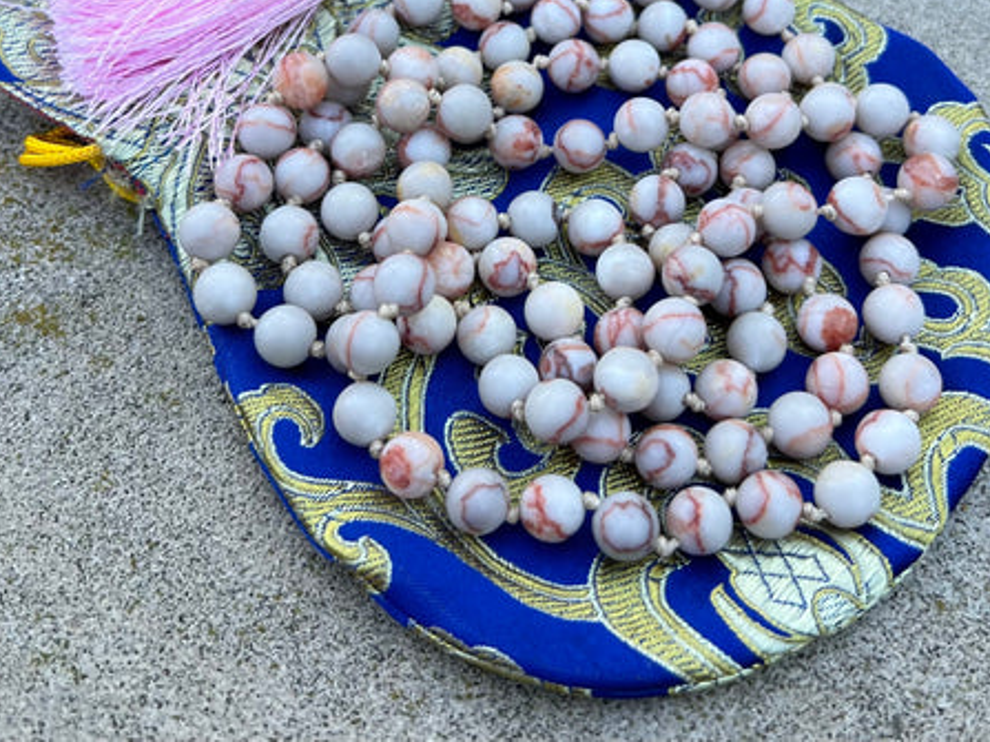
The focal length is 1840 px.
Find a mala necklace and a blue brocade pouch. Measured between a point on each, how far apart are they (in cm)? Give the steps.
Mala necklace: pixel (630, 264), depth: about 23.3 cm
Blue brocade pouch: pixel (521, 576), depth: about 21.7 cm
Gap across the image: about 3.9 cm
Depth gap = 23.3 - 21.7 = 1.6 cm
Straight-line distance = sqrt(gap across the image^2 + depth gap^2) = sqrt(3.9^2 + 1.6^2) = 4.2 cm
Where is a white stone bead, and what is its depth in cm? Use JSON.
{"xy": [847, 495], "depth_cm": 21.8}
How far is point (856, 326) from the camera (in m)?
0.233
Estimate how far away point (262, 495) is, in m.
0.226
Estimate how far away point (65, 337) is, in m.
0.236
